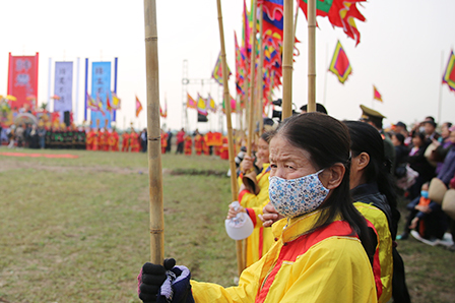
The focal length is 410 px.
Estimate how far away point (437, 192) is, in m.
5.43
